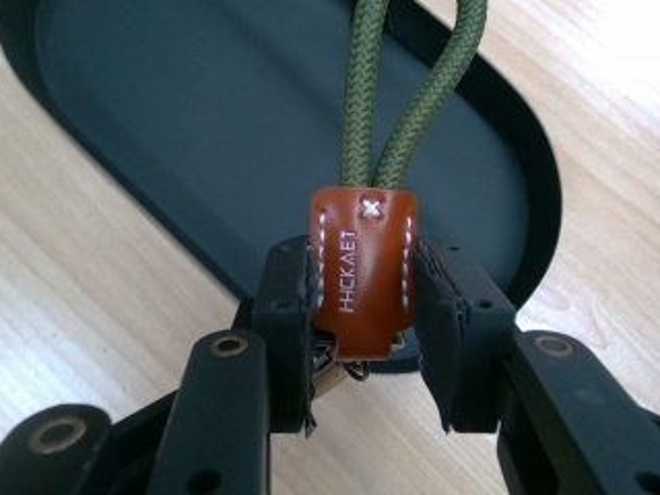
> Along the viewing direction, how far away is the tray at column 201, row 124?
Approximately 23.0 cm.
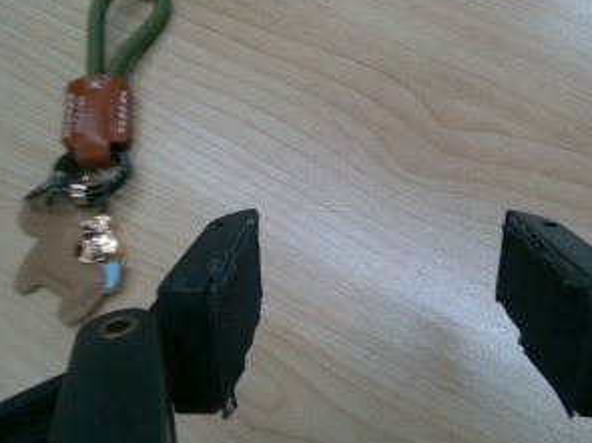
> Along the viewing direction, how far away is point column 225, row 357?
Approximately 7.6 cm.
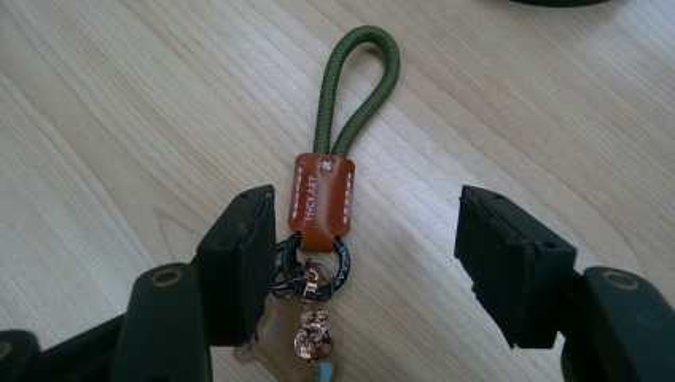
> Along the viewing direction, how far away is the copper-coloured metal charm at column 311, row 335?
Approximately 13.5 cm.
